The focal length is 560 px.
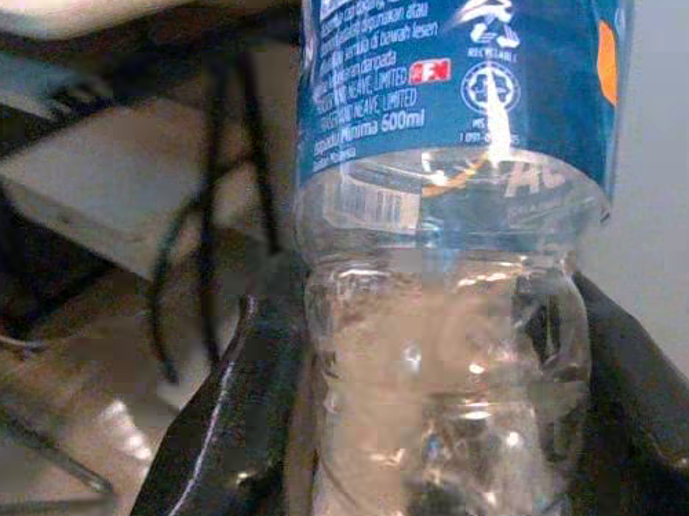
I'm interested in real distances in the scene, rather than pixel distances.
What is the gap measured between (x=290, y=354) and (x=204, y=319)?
55.1 centimetres

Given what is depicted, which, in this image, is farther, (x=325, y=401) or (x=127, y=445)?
(x=127, y=445)

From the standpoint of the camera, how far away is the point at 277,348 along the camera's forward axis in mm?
69

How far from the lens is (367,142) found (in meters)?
0.07

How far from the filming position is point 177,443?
2.38 inches

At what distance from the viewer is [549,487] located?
2.78 inches

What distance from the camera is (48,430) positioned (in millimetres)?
936

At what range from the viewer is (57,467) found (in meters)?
0.89

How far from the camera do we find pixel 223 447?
0.06 meters

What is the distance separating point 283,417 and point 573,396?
36 millimetres

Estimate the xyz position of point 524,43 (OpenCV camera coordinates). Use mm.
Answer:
(22, -26, 66)

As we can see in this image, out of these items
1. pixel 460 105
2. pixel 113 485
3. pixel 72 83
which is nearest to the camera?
pixel 460 105

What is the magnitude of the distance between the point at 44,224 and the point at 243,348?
38.68 inches

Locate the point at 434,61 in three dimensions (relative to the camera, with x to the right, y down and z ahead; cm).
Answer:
(1.1, -2.4, 6.6)

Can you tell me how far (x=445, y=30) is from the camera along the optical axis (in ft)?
0.22

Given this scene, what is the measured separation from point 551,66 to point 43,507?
0.87 m

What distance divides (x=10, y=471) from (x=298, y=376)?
1.02 m

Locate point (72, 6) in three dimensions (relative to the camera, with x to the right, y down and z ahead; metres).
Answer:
(-0.153, -0.143, 0.320)

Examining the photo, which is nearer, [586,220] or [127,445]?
[586,220]

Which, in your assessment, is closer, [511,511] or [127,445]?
[511,511]

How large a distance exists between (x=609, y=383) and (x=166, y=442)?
5.1 cm

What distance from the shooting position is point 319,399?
75 millimetres

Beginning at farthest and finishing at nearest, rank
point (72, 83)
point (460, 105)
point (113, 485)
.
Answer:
point (113, 485)
point (72, 83)
point (460, 105)
